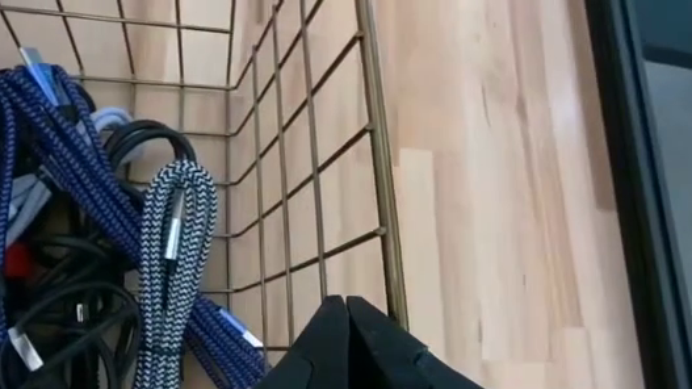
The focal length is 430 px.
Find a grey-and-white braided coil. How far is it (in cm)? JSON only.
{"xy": [168, 288], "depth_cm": 16.5}
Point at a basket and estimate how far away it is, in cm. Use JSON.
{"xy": [252, 72], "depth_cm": 24.4}
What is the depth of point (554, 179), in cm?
27.4
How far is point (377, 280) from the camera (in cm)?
23.2
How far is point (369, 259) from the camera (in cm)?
23.4
